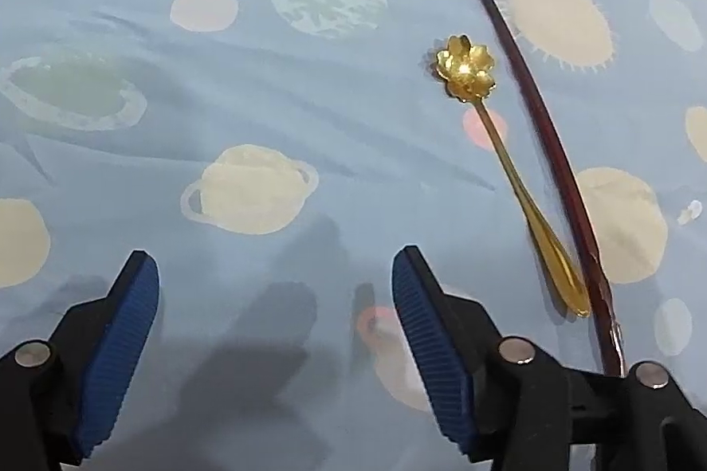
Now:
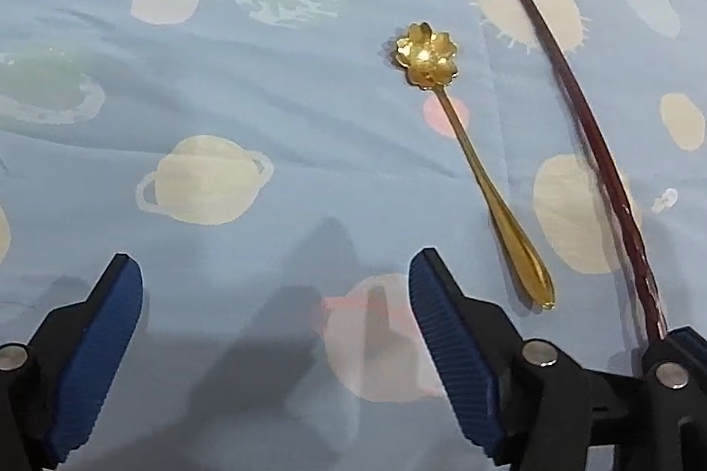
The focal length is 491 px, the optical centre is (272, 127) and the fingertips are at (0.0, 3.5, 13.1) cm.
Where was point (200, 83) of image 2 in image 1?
[241, 92]
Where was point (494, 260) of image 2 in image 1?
[532, 269]
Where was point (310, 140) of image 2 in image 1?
[353, 151]
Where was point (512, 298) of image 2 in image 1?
[548, 306]
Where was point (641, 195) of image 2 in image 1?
[667, 207]
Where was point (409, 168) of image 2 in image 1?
[449, 180]
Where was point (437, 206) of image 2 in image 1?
[477, 218]
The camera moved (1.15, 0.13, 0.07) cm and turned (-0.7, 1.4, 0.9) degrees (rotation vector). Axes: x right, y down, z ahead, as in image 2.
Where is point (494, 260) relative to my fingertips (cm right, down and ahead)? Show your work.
Same point in image 1: (532, 269)
Lens distortion: too large to triangulate
Depth by eye: about 15.1 cm
Right of the camera: about 7.6 cm
Down from the camera: about 4.5 cm
From the fingertips = (right, down, depth) - fingertips = (7.6, 4.5, 15.1) - (0.0, 3.5, 13.1) = (7.6, 1.0, 2.0) cm
Is that point where the fingertips would close? no
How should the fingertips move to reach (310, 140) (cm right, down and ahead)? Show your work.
Same point in image 1: (353, 151)
Lens distortion: small
Without the rotation = (353, 151) rotated by (0.7, -1.4, -0.9) degrees = (341, 144)
Disparity in x = 341 - 310 = 31 px
Pixels from centre = 341 - 272 = 69 px
Depth = (focal length * move right - pixels from centre * move ahead) / disparity = (491 * 1.15 - 69 * 0.07) / 31 = (564.65 - 4.83) / 31 = 559.82 / 31 = 18.1 cm
Right of the camera = (x - centre x) * depth / focal length = (310 - 272) * 18.1 / 491 = 1.4 cm
Down from the camera = (y - centre y) * depth / focal length = (140 - 127) * 18.1 / 491 = 0.5 cm
From the fingertips = (right, down, depth) - fingertips = (1.4, 0.5, 18.1) - (0.0, 3.5, 13.1) = (1.4, -3.0, 5.0) cm
Is that point where the fingertips would close? no
